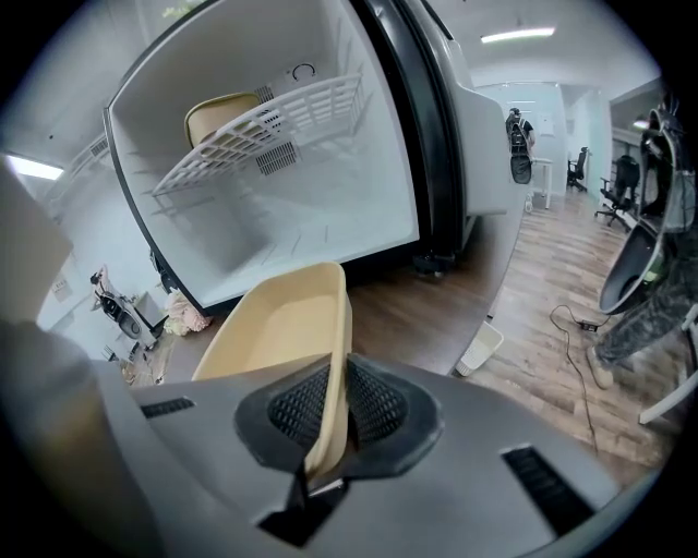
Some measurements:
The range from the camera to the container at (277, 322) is 157 millimetres.
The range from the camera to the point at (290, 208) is 367 millimetres.
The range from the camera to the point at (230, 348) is 127 millimetres.
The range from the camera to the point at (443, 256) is 183 millimetres.
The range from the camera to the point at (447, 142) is 114 millimetres.
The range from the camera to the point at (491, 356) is 647 millimetres.
